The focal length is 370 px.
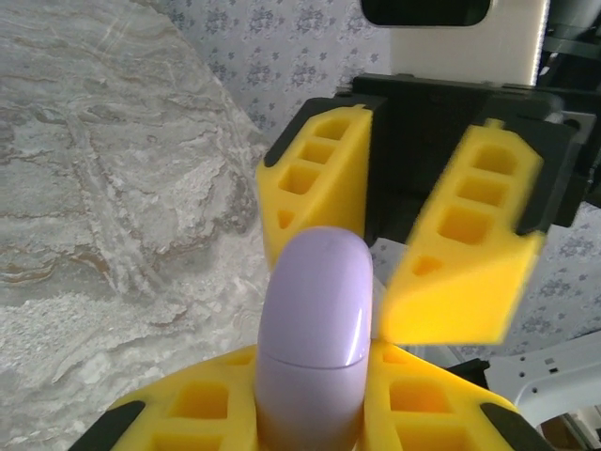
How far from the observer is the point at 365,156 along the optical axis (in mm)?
125

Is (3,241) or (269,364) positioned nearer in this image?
(269,364)

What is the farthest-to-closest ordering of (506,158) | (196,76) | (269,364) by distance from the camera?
(196,76), (506,158), (269,364)

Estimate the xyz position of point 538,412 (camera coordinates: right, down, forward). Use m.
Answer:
(0.237, 0.190, 0.371)

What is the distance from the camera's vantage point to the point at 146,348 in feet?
0.969

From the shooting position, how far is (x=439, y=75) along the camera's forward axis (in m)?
0.138

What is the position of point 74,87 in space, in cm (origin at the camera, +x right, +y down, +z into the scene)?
(-23.9, -14.3, 37.7)

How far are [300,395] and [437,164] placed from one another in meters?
0.108

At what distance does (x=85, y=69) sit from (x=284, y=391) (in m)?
0.463

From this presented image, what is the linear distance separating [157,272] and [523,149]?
12.52 inches

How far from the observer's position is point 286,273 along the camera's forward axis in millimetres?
66

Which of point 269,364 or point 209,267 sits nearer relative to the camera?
point 269,364

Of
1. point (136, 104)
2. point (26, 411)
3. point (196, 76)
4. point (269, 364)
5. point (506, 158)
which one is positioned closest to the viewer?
point (269, 364)

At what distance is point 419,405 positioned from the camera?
70mm

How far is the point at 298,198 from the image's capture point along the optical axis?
103 mm

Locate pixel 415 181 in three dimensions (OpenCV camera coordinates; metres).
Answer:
(0.044, -0.018, 0.148)

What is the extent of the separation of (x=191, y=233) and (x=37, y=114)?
0.175 metres

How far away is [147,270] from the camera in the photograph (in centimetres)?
33.3

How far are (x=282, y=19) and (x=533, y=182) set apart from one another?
0.639 metres

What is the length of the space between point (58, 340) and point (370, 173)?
0.814ft

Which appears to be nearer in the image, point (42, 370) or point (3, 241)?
point (42, 370)

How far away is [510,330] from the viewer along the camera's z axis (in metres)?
0.725

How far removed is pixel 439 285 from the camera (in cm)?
7.8
